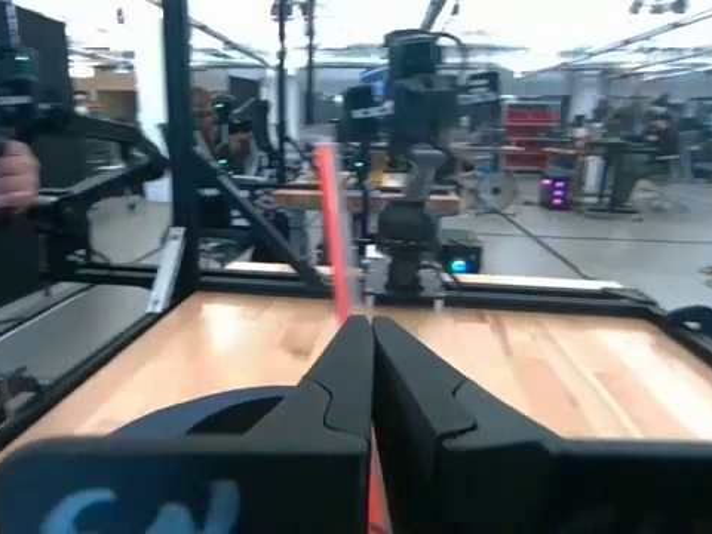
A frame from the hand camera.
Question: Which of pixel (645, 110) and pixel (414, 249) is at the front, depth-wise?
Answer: pixel (414, 249)

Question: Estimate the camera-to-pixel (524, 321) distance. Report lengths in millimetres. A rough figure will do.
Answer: 713

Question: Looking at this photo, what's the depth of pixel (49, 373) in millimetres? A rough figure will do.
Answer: 481

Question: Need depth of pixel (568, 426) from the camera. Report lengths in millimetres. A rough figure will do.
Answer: 469

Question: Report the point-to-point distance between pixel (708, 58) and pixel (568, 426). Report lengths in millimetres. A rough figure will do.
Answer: 5735

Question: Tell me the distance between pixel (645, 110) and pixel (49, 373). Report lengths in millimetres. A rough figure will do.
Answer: 5724

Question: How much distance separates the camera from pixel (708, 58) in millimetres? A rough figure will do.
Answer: 4783

